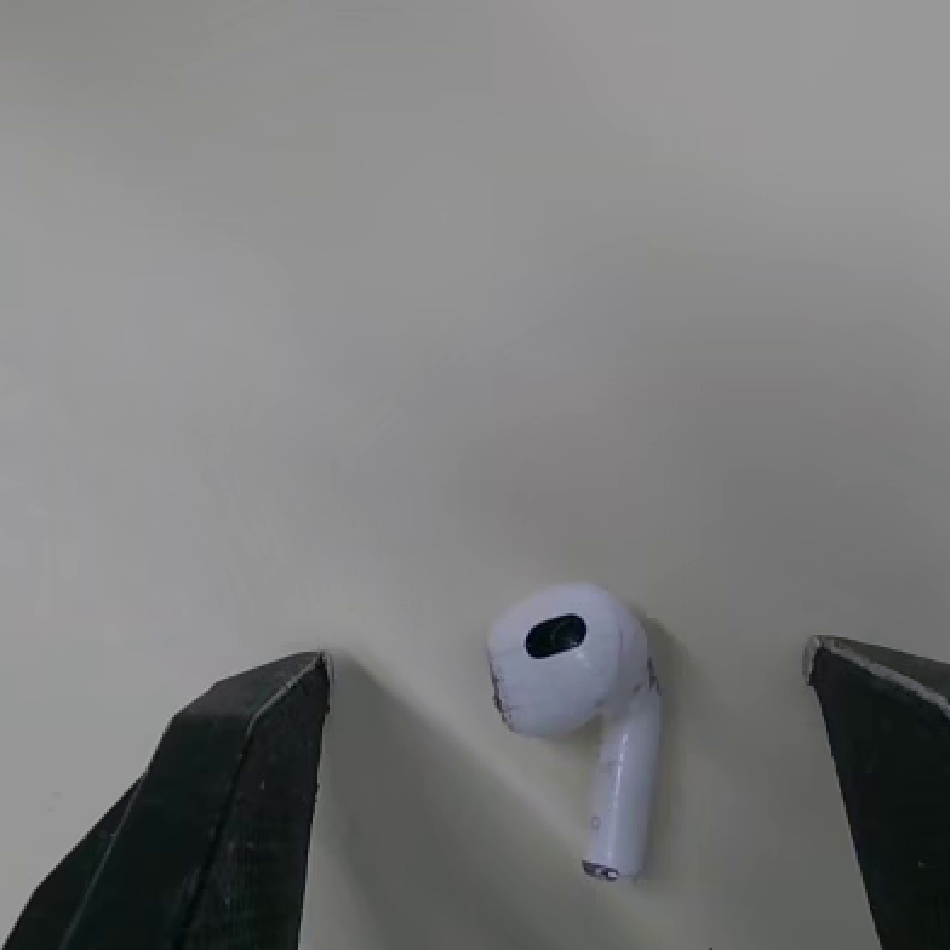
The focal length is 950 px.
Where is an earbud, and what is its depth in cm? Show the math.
Location: (570, 657)
Endpoints: (552, 590), (621, 878)
Size in pixels = sqrt((621 - 552)^2 + (878 - 590)^2) = 296 px
Physical size ≈ 3.1 cm
Distance = focal length * physical size / size in pixels = 950 * 3.1 / 296 = 9.9 cm
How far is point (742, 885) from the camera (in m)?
0.100
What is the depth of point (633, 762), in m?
0.099
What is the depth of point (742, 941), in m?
0.099
